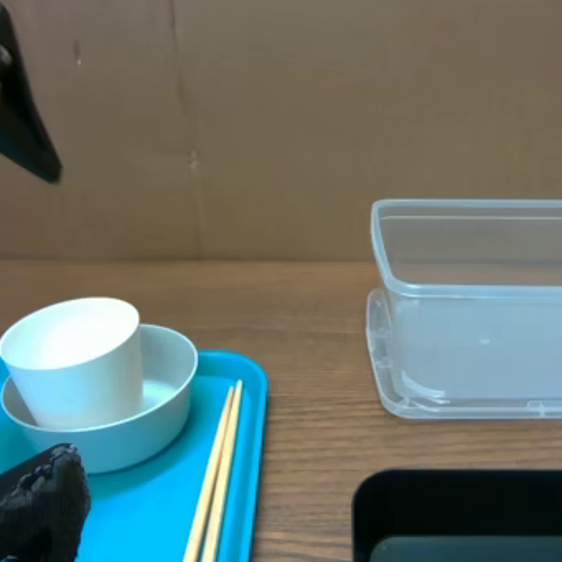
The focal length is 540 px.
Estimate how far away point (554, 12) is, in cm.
52.4
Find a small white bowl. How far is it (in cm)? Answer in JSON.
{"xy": [119, 444], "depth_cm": 32.2}
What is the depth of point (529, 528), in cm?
28.6
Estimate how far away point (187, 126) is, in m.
0.573
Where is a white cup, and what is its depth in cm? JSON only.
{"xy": [71, 355], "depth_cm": 31.1}
